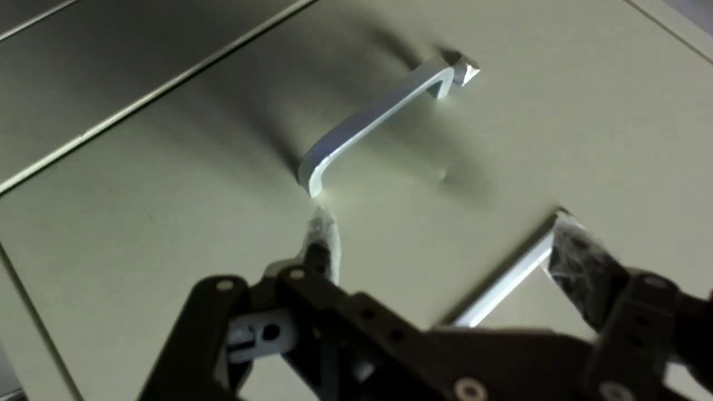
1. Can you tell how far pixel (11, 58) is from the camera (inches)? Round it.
9 inches
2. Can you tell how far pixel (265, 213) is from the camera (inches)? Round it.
8 inches
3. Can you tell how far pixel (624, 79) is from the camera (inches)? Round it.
9 inches
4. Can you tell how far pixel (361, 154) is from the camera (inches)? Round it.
9 inches
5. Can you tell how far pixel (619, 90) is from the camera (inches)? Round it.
9 inches
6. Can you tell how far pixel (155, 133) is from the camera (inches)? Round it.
9 inches
